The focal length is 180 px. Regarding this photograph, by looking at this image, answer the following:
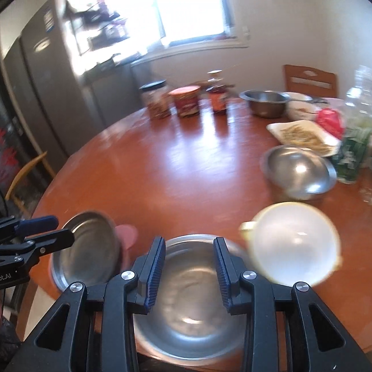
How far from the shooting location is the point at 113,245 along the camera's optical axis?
0.734 ft

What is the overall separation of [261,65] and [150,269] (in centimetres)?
145.5

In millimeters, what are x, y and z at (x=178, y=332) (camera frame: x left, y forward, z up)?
(11, 152, -168)

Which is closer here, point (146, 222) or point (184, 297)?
point (184, 297)

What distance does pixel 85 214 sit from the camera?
0.255 m

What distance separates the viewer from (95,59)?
2.598ft

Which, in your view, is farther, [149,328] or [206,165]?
[206,165]

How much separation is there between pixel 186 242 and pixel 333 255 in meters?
0.174

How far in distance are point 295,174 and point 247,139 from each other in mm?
192

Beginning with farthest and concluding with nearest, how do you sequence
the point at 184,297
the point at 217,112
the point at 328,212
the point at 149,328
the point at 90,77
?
the point at 90,77
the point at 217,112
the point at 328,212
the point at 184,297
the point at 149,328

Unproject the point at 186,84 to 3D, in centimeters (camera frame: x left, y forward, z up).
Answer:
(-0.1, 127.3, 83.7)

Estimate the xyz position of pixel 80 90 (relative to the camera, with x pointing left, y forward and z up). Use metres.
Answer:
(0.602, 0.763, 0.552)

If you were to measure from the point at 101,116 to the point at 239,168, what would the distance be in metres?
0.982

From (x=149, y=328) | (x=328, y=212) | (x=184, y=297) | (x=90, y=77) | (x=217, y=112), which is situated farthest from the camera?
(x=90, y=77)

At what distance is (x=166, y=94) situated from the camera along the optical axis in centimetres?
58.9

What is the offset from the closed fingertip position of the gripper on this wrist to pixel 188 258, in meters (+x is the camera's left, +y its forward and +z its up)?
(0.002, 0.076, -0.045)

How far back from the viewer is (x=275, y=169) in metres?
0.256

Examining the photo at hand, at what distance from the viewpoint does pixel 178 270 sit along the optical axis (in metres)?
0.204

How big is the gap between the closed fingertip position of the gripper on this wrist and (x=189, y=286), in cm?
10.5

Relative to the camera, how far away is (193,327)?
155 millimetres

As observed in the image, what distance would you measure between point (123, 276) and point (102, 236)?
197 mm

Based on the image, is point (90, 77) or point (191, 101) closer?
point (191, 101)

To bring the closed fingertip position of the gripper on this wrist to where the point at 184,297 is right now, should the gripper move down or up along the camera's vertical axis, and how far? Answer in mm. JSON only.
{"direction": "down", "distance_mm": 93}

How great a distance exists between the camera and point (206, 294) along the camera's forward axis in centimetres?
18.2

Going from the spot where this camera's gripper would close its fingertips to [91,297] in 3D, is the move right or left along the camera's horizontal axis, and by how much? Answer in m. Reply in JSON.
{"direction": "left", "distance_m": 0.048}

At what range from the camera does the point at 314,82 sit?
804 millimetres

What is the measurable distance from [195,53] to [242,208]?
133.2cm
